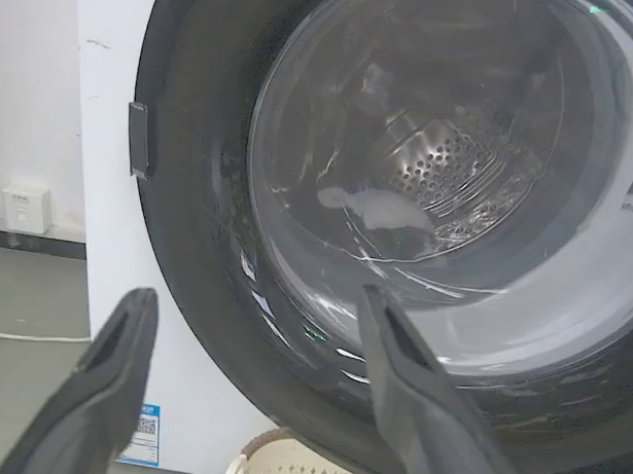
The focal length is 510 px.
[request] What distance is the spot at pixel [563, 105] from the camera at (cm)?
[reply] 45.4 cm
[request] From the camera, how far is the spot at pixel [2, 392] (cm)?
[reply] 72.5 cm
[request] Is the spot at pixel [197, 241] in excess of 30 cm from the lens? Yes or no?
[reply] yes
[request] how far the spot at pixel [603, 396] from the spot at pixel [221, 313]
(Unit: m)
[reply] 0.346 m
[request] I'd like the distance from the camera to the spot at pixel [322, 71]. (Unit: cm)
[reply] 44.5 cm
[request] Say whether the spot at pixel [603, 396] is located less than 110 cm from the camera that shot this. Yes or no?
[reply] yes
